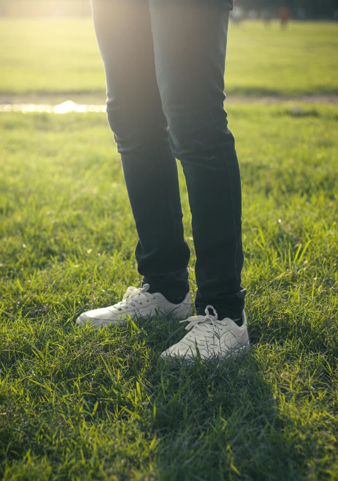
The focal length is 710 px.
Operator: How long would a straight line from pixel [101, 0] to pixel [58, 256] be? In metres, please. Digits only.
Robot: 0.83
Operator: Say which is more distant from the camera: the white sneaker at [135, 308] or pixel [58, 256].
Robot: pixel [58, 256]
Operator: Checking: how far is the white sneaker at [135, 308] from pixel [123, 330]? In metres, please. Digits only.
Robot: 0.07
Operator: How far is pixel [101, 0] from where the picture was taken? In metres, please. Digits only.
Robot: 1.53
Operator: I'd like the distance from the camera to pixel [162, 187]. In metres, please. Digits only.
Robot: 1.65
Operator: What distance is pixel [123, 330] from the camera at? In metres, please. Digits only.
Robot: 1.65
